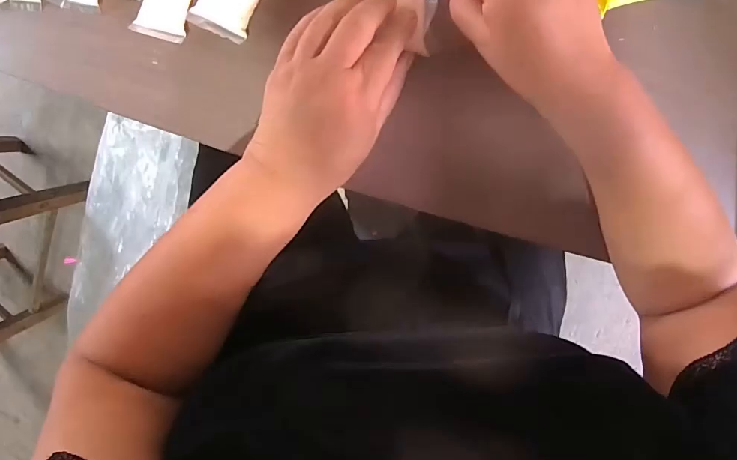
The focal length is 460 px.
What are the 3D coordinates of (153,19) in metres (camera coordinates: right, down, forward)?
(-0.175, -0.163, 0.313)

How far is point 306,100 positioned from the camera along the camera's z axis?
0.877 ft

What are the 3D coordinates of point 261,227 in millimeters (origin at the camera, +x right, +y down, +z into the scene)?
(-68, 0, 288)

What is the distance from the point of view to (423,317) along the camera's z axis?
332 millimetres

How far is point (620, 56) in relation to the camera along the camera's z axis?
295 mm

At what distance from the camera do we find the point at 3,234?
1.120 m

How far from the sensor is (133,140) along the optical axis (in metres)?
0.818

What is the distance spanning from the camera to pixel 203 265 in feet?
0.904

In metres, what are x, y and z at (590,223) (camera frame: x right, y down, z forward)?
(0.166, 0.000, 0.318)

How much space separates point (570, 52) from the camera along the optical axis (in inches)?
8.68

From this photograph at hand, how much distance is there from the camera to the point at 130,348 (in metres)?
0.259

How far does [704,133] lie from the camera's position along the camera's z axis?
30.1cm
